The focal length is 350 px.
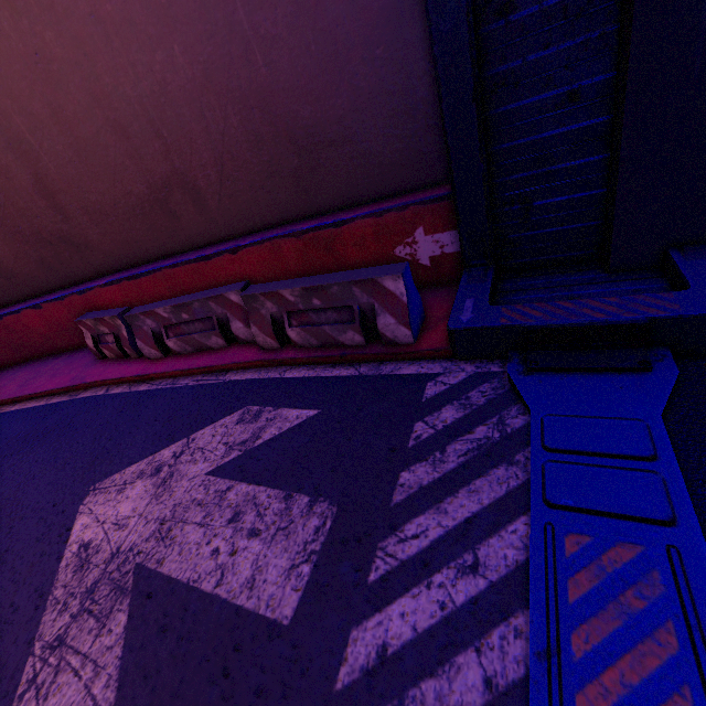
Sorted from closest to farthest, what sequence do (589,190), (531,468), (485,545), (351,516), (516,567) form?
(516,567)
(485,545)
(531,468)
(351,516)
(589,190)

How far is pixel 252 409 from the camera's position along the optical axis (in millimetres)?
4516

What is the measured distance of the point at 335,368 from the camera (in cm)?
467

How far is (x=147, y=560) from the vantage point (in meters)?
3.16

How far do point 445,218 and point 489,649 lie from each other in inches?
176

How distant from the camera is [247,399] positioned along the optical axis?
15.5 feet

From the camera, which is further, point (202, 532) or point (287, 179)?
point (287, 179)

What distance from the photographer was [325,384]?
446 cm

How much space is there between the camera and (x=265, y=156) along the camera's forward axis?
557 centimetres

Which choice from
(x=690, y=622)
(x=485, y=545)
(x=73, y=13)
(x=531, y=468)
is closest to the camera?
(x=690, y=622)

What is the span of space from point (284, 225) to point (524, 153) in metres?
3.81

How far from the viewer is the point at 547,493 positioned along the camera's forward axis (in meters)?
2.48

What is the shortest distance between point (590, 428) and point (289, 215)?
17.5 feet

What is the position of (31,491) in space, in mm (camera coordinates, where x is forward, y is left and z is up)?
(4570, 4163, -1792)

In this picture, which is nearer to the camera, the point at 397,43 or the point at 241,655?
the point at 241,655

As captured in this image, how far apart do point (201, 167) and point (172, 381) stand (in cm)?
361

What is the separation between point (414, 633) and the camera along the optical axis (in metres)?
2.14

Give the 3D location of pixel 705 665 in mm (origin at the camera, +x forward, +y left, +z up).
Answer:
(1645, -1642, -1457)

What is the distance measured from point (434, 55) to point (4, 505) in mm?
7299

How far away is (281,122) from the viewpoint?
5.19 metres

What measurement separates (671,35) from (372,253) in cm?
357

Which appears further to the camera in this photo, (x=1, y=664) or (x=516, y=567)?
(x=1, y=664)

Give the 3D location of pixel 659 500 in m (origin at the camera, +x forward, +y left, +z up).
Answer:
(2.24, -1.94, -0.93)
